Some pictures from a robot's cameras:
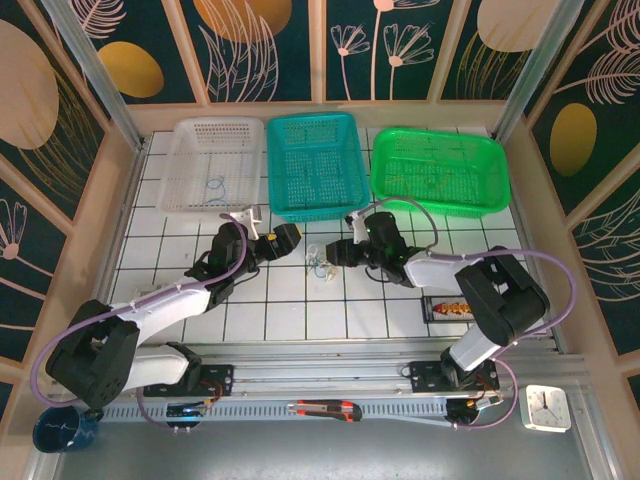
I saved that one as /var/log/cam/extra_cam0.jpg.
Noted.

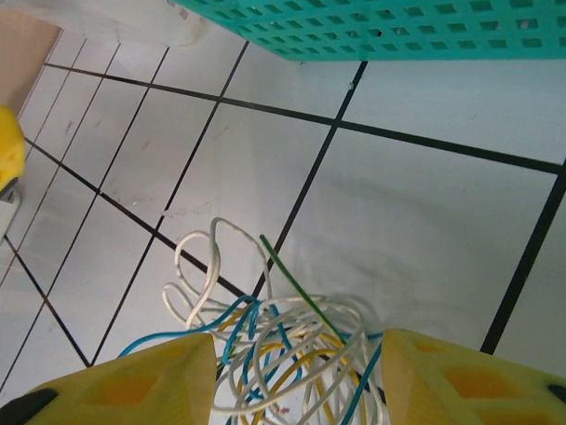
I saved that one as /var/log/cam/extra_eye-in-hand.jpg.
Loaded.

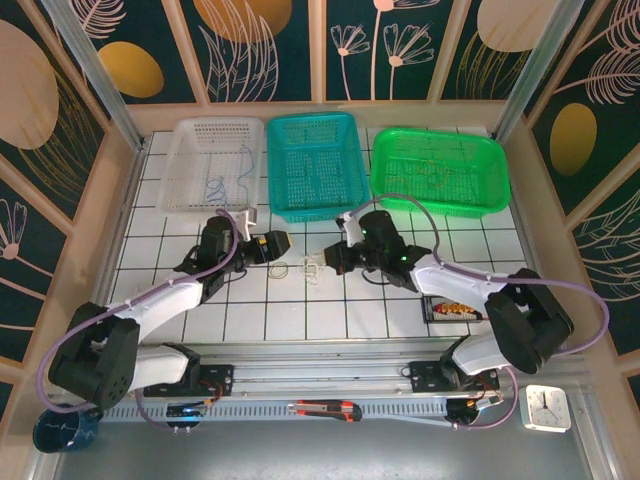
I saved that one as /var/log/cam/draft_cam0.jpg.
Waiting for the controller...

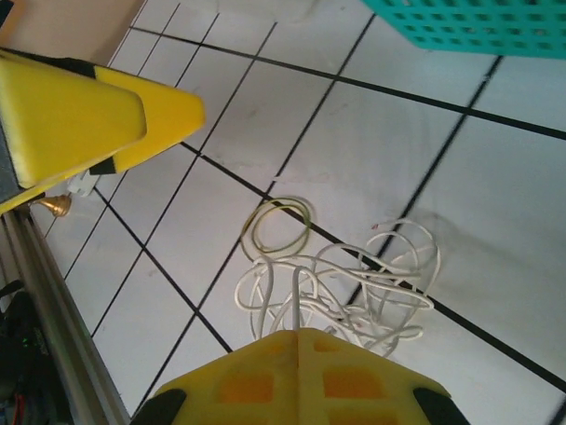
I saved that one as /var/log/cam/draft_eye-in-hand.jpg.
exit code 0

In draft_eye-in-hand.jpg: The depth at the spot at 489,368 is 15.9 centimeters.
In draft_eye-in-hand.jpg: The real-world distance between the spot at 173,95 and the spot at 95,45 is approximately 54.1 centimeters.
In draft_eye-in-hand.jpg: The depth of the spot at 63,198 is 45.7 centimeters.
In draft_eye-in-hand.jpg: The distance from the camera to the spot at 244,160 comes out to 29.6 centimeters.
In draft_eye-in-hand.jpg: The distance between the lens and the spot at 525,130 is 18.1 centimeters.
